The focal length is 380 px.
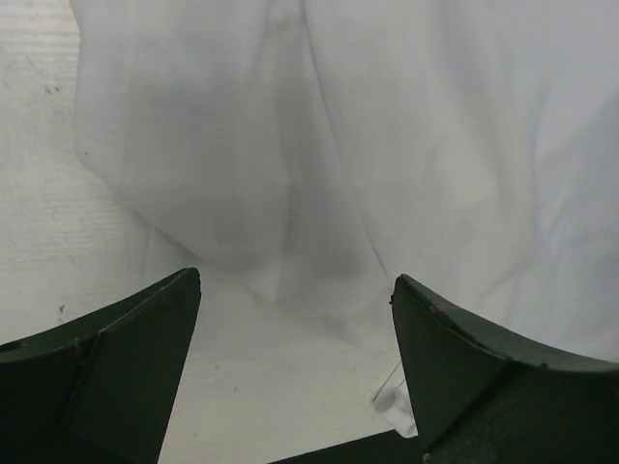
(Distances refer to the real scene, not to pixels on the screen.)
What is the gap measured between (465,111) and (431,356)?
0.529ft

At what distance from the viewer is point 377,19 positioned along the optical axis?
18.0 centimetres

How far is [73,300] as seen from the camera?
0.182m

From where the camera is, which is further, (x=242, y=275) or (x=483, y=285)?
(x=483, y=285)

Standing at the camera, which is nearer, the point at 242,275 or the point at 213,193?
the point at 213,193

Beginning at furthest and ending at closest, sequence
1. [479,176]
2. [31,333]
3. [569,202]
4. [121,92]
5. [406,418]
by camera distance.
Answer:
[406,418]
[569,202]
[479,176]
[31,333]
[121,92]

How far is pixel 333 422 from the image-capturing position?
0.268 m

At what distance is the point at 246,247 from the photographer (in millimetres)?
200

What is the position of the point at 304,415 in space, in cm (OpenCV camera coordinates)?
(-0.2, 12.1, 25.7)

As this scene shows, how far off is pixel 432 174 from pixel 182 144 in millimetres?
138

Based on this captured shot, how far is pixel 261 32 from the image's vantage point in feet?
0.546

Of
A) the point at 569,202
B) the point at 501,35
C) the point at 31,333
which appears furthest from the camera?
the point at 569,202

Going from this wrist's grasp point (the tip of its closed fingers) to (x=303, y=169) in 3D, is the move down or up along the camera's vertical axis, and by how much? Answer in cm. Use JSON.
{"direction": "up", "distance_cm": 5.1}

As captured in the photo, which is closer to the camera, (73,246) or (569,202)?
(73,246)

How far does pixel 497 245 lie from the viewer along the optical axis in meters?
0.256

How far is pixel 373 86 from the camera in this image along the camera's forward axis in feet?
0.625

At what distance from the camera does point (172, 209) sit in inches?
7.13

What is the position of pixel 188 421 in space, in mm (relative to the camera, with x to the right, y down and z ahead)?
(-72, 112, 229)

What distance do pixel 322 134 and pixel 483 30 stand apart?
0.337ft

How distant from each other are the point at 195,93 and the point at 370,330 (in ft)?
0.570

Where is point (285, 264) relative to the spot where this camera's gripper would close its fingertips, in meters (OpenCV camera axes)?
(-0.007, -0.002, 0.061)

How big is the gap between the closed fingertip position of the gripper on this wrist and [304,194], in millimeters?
64

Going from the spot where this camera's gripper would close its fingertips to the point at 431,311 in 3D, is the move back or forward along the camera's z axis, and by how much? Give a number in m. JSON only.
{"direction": "back", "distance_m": 0.048}

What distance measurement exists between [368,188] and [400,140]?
0.031 m

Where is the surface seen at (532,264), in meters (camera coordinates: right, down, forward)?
(0.163, 0.020, 0.273)

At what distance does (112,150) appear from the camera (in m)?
0.165

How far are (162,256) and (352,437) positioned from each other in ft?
0.650
